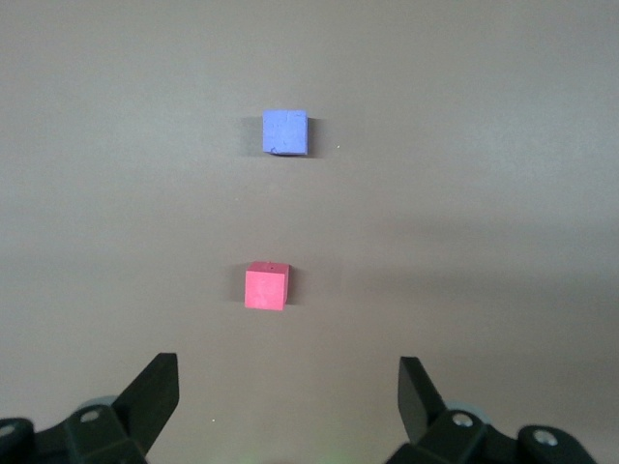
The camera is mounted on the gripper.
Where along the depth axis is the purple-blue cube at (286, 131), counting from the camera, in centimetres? 53.4 cm
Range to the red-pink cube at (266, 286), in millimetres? 574 mm
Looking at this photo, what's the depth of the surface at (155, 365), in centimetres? 13.3 cm
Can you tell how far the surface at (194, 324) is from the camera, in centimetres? 65.1 cm
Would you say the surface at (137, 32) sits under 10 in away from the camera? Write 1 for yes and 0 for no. 0
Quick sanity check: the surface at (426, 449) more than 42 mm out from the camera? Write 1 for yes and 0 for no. 1
